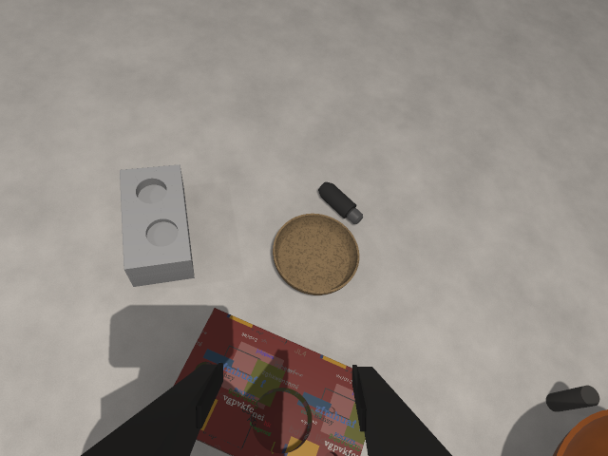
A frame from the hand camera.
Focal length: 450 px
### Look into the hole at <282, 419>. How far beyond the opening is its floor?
21 mm

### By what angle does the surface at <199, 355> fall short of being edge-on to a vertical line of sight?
90 degrees

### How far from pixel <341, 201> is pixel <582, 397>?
274 mm

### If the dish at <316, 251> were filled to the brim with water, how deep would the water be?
15 mm

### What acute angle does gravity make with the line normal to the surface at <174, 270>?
90 degrees

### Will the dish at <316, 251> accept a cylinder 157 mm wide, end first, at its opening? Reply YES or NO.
NO

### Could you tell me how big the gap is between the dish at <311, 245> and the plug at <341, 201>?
15 mm

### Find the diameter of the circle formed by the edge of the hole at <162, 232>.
28 mm

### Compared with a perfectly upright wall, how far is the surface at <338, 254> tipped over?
90 degrees

